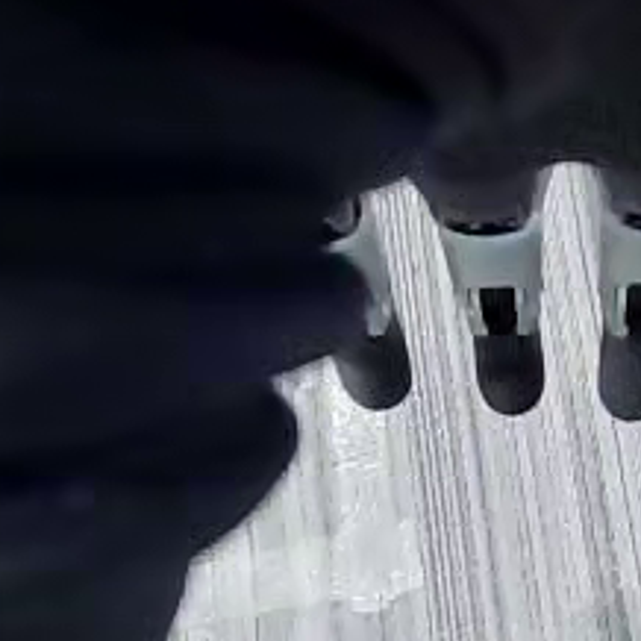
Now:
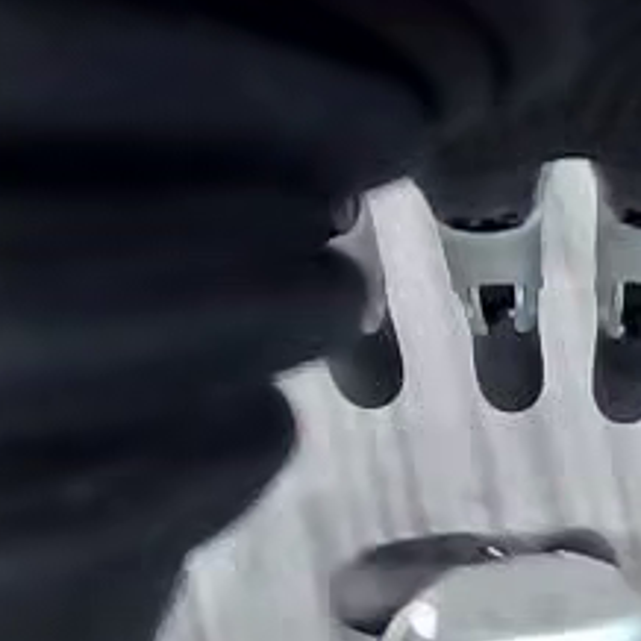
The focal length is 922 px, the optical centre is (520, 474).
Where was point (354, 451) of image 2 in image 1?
out of view
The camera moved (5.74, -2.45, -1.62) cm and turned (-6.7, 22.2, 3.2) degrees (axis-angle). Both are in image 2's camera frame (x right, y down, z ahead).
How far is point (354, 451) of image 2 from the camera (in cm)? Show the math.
Match in image 1: out of view, so can't triangulate
Depth by eye: about 58.4 cm
